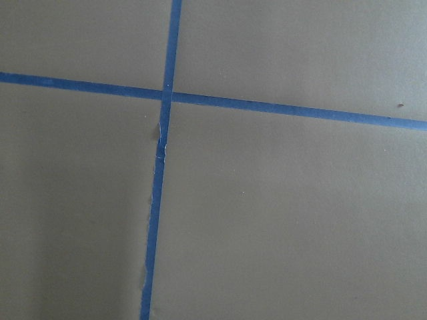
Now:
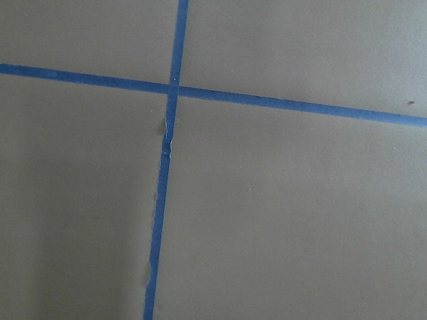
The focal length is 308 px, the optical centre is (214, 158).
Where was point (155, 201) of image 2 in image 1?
[150, 205]
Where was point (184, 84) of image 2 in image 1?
[178, 90]
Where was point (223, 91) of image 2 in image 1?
[215, 96]
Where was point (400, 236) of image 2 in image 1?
[392, 236]
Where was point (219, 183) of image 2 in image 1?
[213, 186]
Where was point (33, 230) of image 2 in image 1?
[30, 235]
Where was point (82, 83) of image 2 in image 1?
[77, 90]
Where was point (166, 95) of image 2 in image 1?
[160, 101]
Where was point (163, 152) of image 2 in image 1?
[158, 157]
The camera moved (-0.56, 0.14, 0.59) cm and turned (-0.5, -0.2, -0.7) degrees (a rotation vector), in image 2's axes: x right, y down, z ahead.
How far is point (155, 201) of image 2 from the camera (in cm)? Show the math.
In image 1: (150, 205)
Lens distortion: small
With the camera's turn undone = (150, 205) rotated by (0.5, 0.2, 0.7) degrees = (151, 201)
Disparity in x = 151 − 155 = -4 px, too small to triangulate
Depth by eye ≈ 32.1 cm
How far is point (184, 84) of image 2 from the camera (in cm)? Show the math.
In image 1: (178, 90)
Lens distortion: small
With the camera's turn undone = (178, 90) rotated by (0.5, 0.2, 0.7) degrees = (180, 87)
Disparity in x = 180 − 184 = -4 px, too small to triangulate
Depth by eye ≈ 31.9 cm
